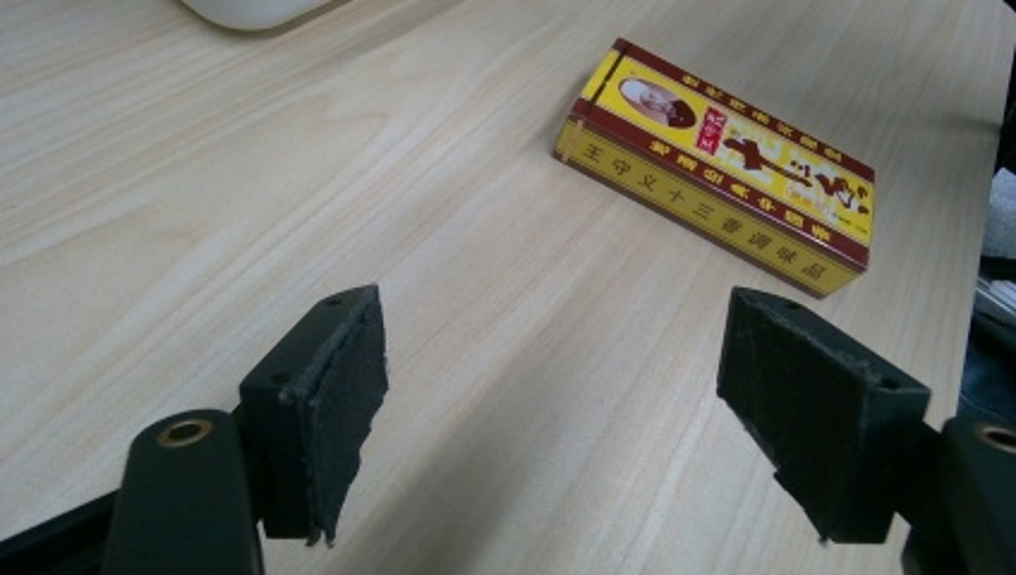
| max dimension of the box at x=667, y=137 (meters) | 0.116 |
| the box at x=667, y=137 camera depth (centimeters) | 19.0 |
